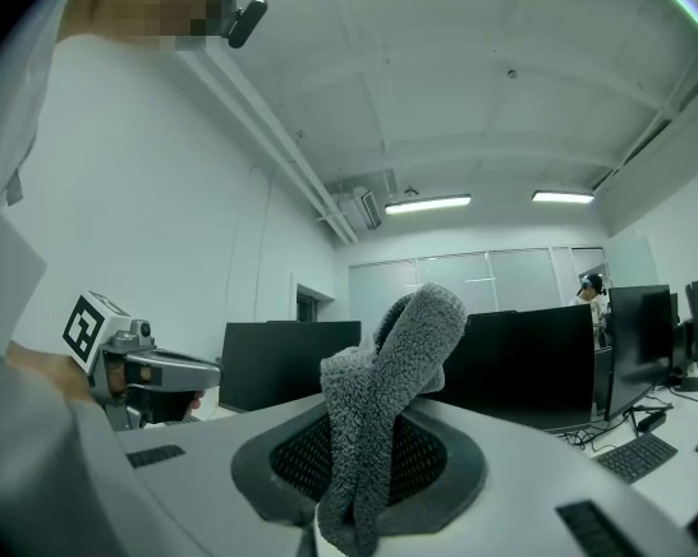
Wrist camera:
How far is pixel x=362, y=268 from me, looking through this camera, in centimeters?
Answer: 338.5 centimeters.
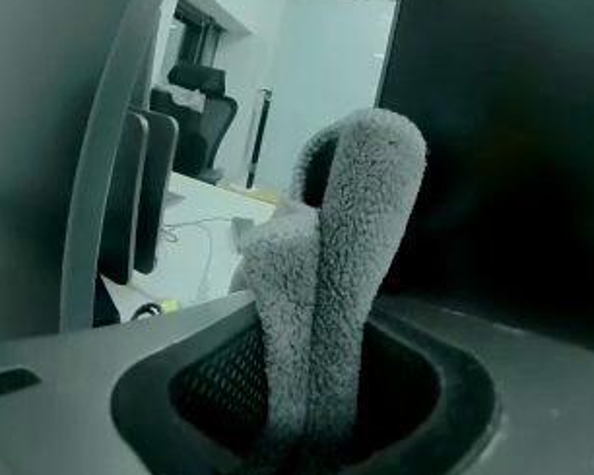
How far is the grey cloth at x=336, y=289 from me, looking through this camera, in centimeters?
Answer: 8.7 centimeters.
